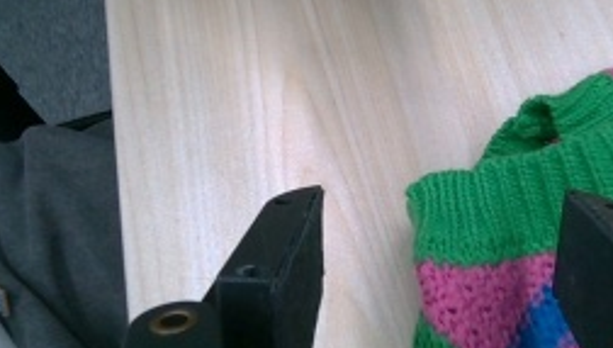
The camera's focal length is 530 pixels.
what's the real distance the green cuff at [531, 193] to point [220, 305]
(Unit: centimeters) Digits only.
8.6
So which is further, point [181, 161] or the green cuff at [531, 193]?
point [181, 161]
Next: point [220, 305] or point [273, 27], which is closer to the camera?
point [220, 305]
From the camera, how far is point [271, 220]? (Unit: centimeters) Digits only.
8.9
